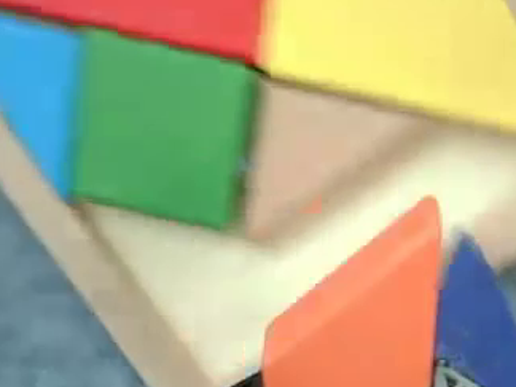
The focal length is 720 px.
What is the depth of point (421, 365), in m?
0.12
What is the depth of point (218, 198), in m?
0.15
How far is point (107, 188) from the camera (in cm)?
15.6
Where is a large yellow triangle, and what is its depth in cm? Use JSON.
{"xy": [387, 7], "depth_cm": 14.4}
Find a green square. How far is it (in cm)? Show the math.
Position in the image: (168, 113)
Edge pixels: (79, 113), (247, 145)
Span in the image = √((247 − 79)² + (145 − 113)²) = 171 px
Actual span ≈ 3.6 cm
Depth = focal length × actual span ÷ span in the image = 720 × 3.6 ÷ 171 = 15.2 cm
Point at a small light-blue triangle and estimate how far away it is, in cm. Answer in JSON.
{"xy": [23, 59], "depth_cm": 15.0}
